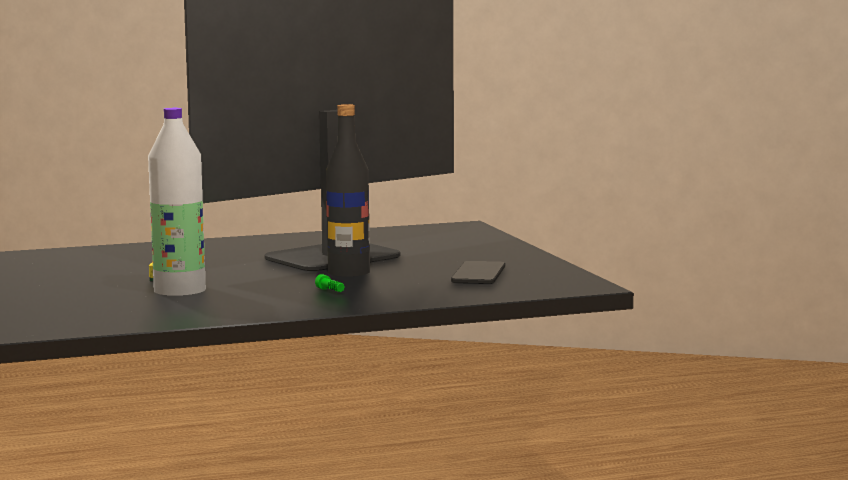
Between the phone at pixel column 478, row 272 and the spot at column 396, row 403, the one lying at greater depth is the spot at column 396, row 403.
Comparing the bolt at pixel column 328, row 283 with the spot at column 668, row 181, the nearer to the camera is the bolt at pixel column 328, row 283.
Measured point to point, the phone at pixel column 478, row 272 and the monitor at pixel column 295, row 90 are 0.5 m apart.
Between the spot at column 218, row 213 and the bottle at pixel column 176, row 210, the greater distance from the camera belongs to the spot at column 218, row 213.
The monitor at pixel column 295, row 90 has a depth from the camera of 2.7 m.
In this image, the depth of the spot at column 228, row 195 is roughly 2.6 m.
